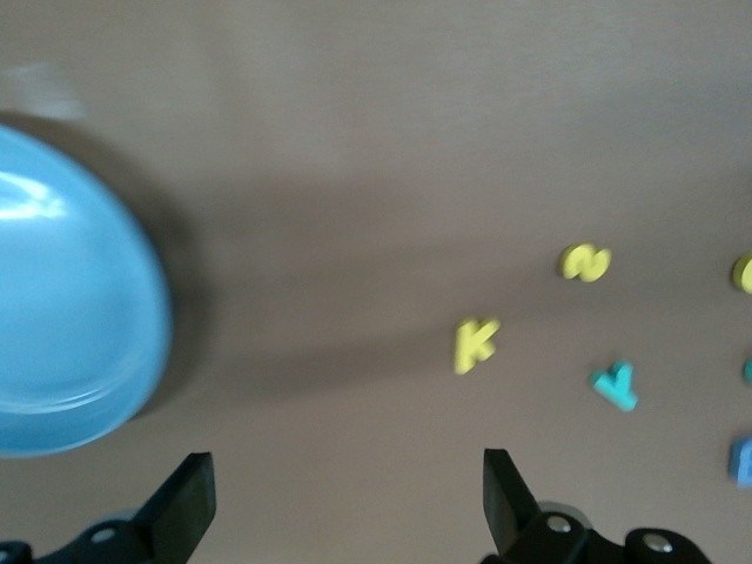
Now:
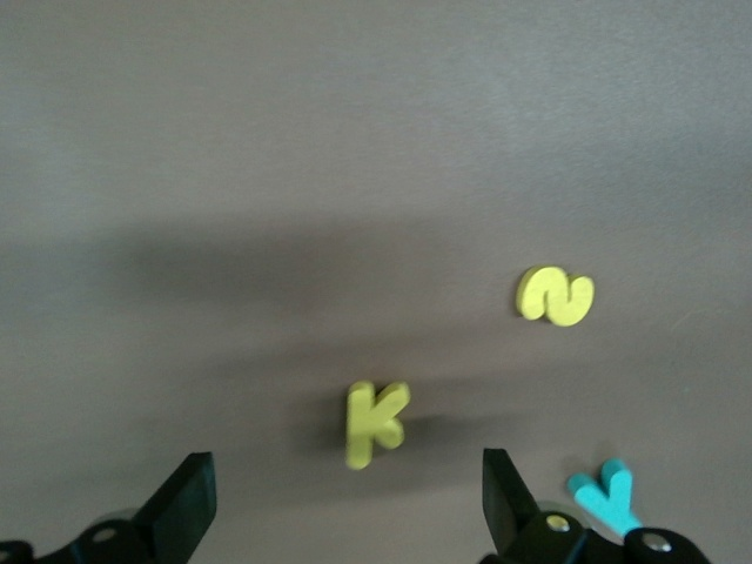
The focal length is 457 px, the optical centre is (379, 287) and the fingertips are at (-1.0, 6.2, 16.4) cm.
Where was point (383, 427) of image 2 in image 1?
[477, 348]
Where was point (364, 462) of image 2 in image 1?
[466, 369]
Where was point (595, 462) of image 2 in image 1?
[608, 362]
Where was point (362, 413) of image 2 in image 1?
[465, 340]
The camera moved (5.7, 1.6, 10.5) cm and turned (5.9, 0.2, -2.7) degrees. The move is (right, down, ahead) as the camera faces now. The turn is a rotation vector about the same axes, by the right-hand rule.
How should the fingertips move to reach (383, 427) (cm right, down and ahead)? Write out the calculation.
Match in image 1: (477, 348)
Lens distortion: small
Corrected for the turn = (477, 348) rotated by (-5.9, -0.2, 2.7) degrees = (473, 401)
Disparity in x = 473 - 383 = 90 px
Pixels from centre = 473 - 379 = 94 px
Depth = (focal length · move right - pixels from centre · move ahead) / disparity = (457 · 5.7 - 94 · 10.5) / 90 = (2604.9 - 987) / 90 = 1617.9 / 90 = 18.0 cm
Right of the camera = (x - centre x) · depth / focal length = (383 - 379) · 18.0 / 457 = 0.2 cm
Down from the camera = (y - centre y) · depth / focal length = (427 - 287) · 18.0 / 457 = 5.5 cm
From the fingertips = (right, down, depth) - fingertips = (0.2, 5.5, 18.0) - (-1.0, 6.2, 16.4) = (1.2, -0.7, 1.6) cm
If I closed now, would that point be between the fingertips? no
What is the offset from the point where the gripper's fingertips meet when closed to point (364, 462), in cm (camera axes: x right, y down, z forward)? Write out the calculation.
Match in image 1: (466, 369)
Lens distortion: small
Corrected for the turn = (466, 369) rotated by (-5.9, -0.2, 2.7) degrees = (461, 423)
Disparity in x = 461 - 364 = 97 px
Pixels from centre = 461 - 379 = 82 px
Depth = (focal length · move right - pixels from centre · move ahead) / disparity = (457 · 5.7 - 82 · 10.5) / 97 = (2604.9 - 861) / 97 = 1743.9 / 97 = 18.0 cm
Right of the camera = (x - centre x) · depth / focal length = (364 - 379) · 18.0 / 457 = -0.6 cm
Down from the camera = (y - centre y) · depth / focal length = (462 - 287) · 18.0 / 457 = 6.9 cm
From the fingertips = (right, down, depth) - fingertips = (-0.6, 6.9, 18.0) - (-1.0, 6.2, 16.4) = (0.4, 0.7, 1.6) cm
If I closed now, would that point be between the fingertips? maybe
